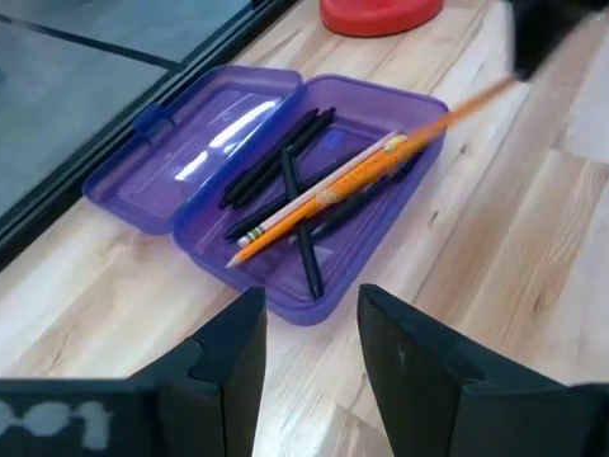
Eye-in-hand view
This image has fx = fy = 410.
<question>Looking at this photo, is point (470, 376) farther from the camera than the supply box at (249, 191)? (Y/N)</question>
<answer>N</answer>
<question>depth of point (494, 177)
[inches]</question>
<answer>Approx. 13.1 in</answer>
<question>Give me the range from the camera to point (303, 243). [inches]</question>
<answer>Approx. 12.0 in</answer>
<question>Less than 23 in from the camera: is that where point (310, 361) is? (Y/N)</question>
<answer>Y</answer>
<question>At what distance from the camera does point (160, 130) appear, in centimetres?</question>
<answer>Approx. 43.2 cm</answer>
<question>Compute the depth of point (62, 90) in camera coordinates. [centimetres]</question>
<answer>Approx. 218.4 cm</answer>
